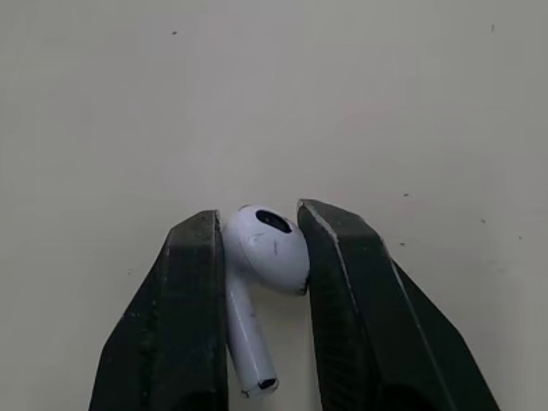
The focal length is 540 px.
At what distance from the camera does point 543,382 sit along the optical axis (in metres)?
0.108

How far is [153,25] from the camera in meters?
0.115

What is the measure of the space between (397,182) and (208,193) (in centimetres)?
3.8

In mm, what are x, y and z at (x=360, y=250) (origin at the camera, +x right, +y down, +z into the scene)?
(12, 6, 80)

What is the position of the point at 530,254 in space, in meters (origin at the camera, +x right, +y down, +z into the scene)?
(0.051, 0.010, 0.112)

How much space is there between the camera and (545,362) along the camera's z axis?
0.358 feet

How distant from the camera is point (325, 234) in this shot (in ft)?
0.278

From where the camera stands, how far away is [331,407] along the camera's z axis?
0.081 m

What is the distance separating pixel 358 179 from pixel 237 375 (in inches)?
1.88

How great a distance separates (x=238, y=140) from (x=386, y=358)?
0.059 metres

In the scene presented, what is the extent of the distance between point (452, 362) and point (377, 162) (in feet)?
0.172

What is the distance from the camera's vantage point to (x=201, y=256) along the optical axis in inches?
3.01

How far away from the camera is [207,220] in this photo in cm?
8.5

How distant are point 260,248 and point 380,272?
21 millimetres

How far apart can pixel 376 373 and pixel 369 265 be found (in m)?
0.017

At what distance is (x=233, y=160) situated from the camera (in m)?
0.110

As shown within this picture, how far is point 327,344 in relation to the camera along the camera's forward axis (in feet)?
0.270

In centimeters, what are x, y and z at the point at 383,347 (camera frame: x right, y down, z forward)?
(1.3, 1.7, 6.7)
